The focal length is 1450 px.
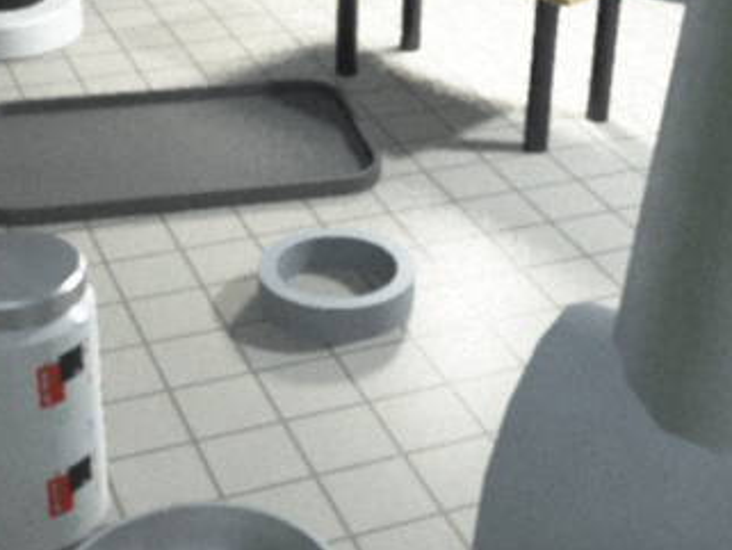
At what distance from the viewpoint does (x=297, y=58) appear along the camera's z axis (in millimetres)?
1244

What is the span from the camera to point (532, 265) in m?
0.949

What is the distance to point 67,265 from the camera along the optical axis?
25.80 inches

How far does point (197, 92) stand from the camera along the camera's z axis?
3.774 ft

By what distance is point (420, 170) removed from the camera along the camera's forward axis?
1065mm

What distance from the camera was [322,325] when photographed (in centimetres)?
86.0

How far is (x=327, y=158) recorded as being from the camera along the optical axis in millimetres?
1070

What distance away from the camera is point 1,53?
121.2cm

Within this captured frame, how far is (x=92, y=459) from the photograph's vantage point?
693 millimetres
